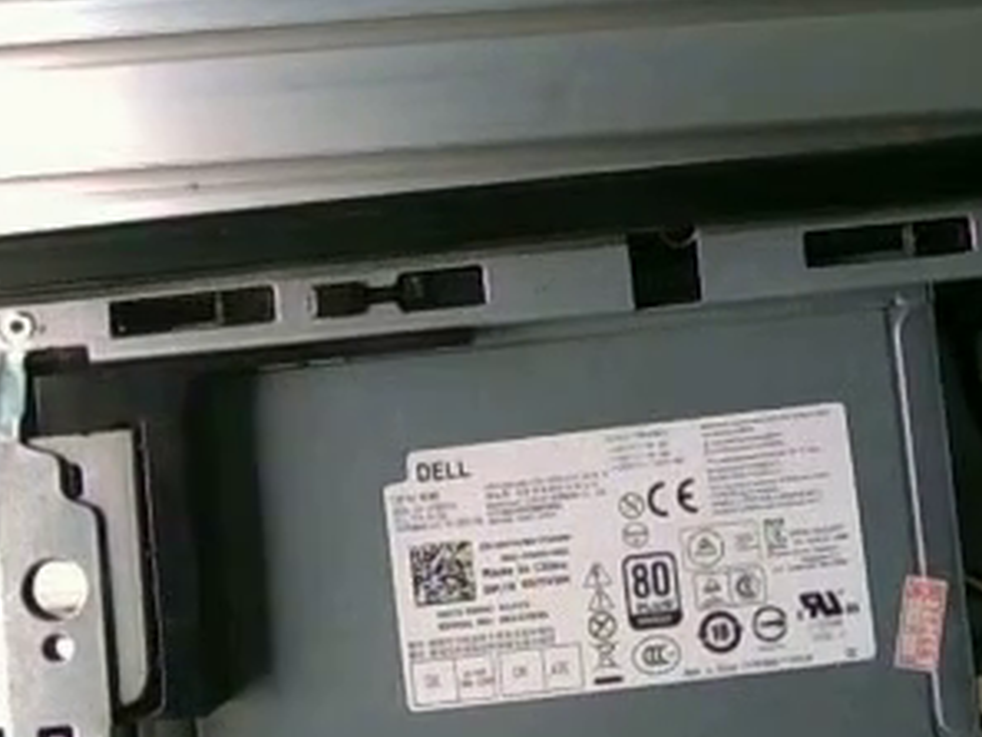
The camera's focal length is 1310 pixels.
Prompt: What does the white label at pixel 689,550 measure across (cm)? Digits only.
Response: 4.1

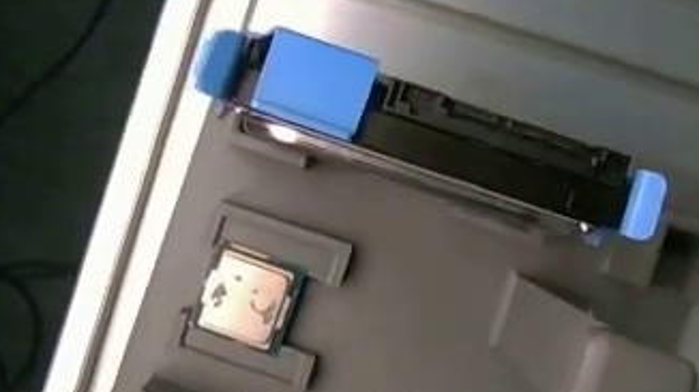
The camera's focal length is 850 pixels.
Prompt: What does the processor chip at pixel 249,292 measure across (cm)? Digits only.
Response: 3.6

